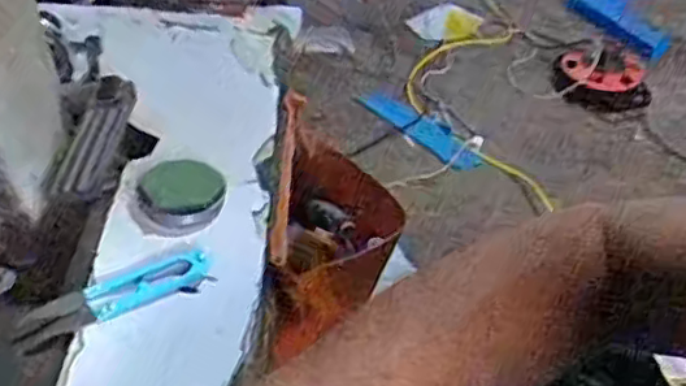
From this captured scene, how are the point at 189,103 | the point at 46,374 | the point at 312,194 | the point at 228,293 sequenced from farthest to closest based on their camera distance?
the point at 189,103 > the point at 312,194 > the point at 228,293 > the point at 46,374

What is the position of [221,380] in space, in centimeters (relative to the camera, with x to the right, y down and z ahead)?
(-6.2, 9.5, 40.6)

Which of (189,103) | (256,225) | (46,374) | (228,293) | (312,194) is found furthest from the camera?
(189,103)

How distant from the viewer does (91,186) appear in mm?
450

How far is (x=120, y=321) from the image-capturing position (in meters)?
0.427

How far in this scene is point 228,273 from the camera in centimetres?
46.1

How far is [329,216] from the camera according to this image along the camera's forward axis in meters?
0.624

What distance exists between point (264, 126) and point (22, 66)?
0.259 metres

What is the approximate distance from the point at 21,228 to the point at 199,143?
0.973 ft

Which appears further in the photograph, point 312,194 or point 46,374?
point 312,194

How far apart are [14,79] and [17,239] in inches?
3.60

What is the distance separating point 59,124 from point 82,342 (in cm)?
14.8

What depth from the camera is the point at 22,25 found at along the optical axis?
0.436 meters

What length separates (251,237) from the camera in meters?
0.487

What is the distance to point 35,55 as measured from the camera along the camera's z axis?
459 millimetres

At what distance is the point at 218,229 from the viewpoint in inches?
19.16

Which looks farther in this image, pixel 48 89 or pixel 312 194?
pixel 312 194

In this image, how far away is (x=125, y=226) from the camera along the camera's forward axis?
480 millimetres

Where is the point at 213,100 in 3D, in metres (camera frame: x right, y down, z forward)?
(-0.111, -0.079, 0.689)

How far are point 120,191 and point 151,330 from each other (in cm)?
11.4

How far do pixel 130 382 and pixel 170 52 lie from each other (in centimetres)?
36.4

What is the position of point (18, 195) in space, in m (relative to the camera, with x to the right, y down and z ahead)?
(-0.178, 0.001, 0.436)

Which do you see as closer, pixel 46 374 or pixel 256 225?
pixel 46 374
